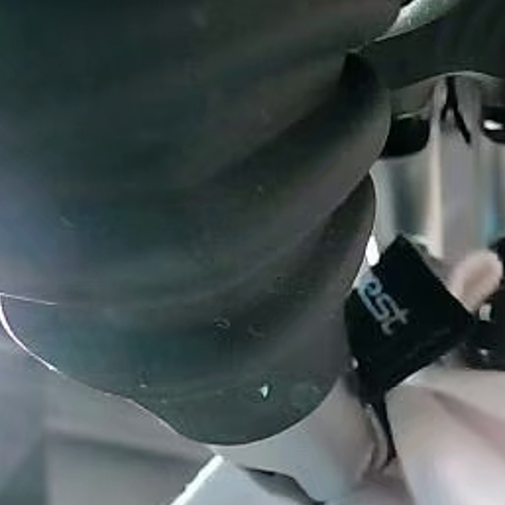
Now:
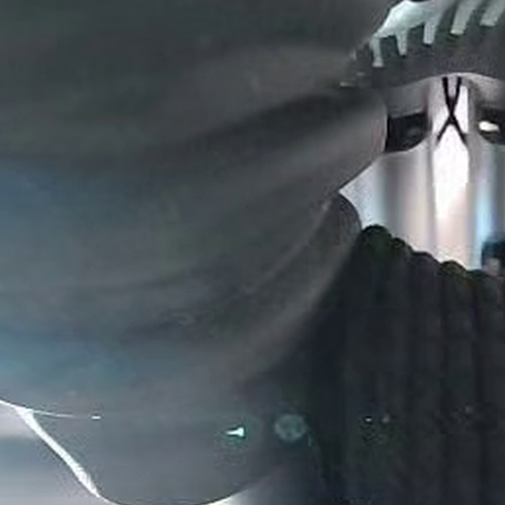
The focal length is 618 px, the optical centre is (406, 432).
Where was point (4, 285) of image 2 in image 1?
on the gripper
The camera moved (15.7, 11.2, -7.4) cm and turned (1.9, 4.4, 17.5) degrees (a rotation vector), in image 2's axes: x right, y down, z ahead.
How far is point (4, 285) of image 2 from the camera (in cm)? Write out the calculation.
Match in image 1: it moves with the camera, so can't triangulate
Estimated depth ≈ 6.2 cm
